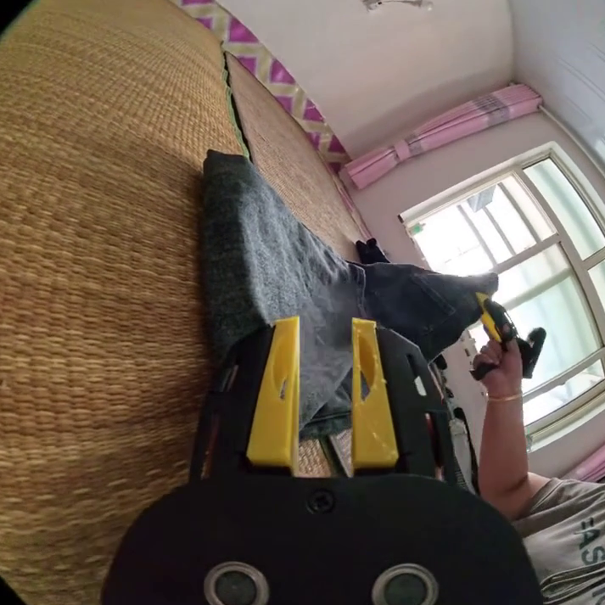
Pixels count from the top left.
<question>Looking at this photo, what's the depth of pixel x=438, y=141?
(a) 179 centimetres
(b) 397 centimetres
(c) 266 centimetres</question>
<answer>(a)</answer>
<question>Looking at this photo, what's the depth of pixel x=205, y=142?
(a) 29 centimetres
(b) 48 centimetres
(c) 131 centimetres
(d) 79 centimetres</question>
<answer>(a)</answer>
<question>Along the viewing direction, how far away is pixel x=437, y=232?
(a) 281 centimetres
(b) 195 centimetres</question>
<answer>(b)</answer>
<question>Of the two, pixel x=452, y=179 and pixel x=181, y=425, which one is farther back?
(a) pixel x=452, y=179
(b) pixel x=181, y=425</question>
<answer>(a)</answer>
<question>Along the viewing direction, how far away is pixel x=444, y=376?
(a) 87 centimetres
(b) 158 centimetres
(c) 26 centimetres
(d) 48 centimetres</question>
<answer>(b)</answer>
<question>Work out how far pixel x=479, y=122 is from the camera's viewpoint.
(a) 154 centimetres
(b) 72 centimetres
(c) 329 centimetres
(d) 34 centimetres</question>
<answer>(a)</answer>
